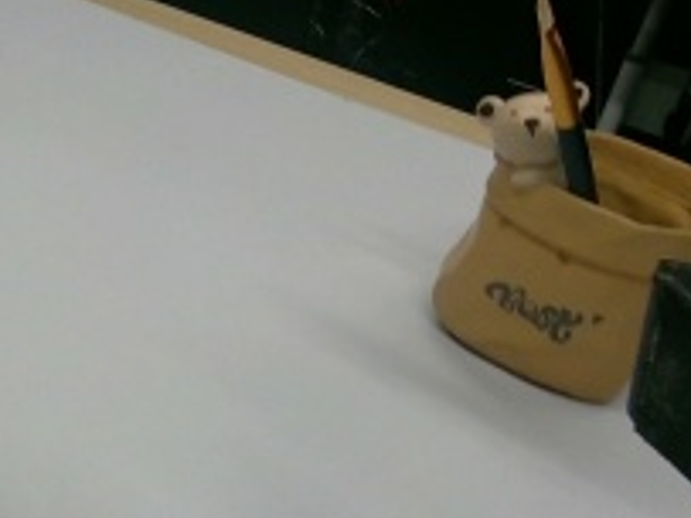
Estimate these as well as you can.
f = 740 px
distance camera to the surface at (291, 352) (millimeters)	282
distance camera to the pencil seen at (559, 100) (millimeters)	252
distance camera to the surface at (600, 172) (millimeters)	309
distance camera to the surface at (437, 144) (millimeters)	465
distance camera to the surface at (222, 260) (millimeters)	323
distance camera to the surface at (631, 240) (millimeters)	254
